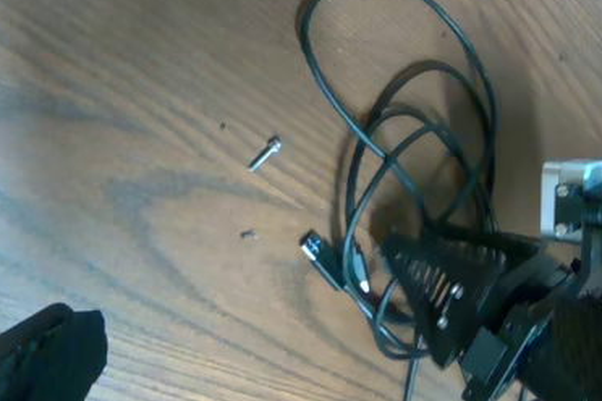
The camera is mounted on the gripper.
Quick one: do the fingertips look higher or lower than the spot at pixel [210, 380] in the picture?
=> higher
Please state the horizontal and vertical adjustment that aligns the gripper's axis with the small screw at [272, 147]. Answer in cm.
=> 3.0 centimetres left, then 6.8 centimetres down
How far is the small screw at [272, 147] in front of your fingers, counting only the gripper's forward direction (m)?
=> 0.203 metres
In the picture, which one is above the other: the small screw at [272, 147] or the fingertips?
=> the small screw at [272, 147]
